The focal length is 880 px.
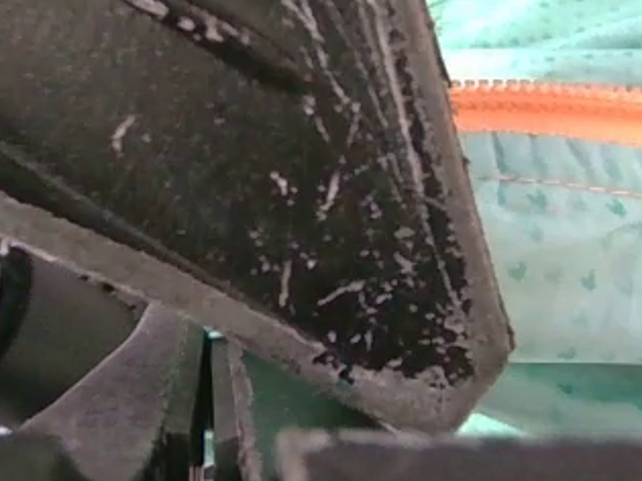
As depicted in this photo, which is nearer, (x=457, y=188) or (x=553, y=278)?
(x=457, y=188)

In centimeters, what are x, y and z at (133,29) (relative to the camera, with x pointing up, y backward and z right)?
(1.8, -7.2, -1.6)

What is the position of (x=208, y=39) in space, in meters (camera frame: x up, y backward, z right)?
(0.017, -0.072, -0.010)

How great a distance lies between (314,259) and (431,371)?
0.60 inches

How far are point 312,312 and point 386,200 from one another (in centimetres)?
1.3

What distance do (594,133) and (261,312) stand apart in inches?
6.61

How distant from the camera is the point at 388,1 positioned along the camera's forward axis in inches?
2.79

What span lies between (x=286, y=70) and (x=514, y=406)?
16.4cm

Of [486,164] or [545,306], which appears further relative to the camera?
[486,164]

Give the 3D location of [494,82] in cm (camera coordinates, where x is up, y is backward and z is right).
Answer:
(4.3, -24.3, 4.6)

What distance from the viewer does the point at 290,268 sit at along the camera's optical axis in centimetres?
8.1

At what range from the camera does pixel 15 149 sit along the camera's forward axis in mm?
77

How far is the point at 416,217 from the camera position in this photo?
7.8cm

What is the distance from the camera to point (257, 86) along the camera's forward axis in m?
0.074

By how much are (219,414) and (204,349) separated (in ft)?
0.065

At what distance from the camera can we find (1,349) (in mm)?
282

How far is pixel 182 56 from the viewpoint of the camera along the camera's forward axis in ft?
0.240

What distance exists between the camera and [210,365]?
101mm

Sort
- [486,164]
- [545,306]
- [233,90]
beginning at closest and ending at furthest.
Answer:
[233,90] → [545,306] → [486,164]

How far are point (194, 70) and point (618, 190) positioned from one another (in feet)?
0.575

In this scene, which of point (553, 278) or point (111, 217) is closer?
point (111, 217)

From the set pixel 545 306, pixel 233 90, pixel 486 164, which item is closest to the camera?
pixel 233 90

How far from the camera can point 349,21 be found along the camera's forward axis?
7.2 cm
